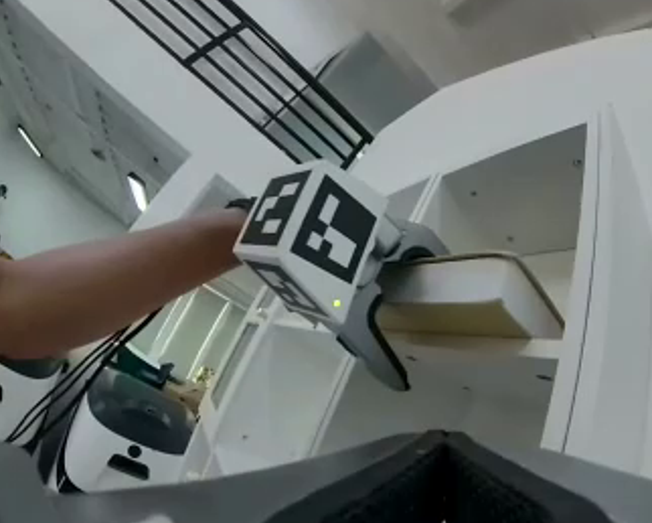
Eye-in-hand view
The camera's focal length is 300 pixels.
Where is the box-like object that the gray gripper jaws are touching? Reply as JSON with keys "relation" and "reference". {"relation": "in", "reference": "white cabinet"}
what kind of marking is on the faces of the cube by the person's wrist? black and white square fiducial markers
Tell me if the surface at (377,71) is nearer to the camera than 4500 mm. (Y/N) Y
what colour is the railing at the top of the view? black
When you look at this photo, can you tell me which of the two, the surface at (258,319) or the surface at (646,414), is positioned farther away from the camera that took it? the surface at (258,319)
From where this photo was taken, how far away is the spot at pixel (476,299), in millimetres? 191 mm
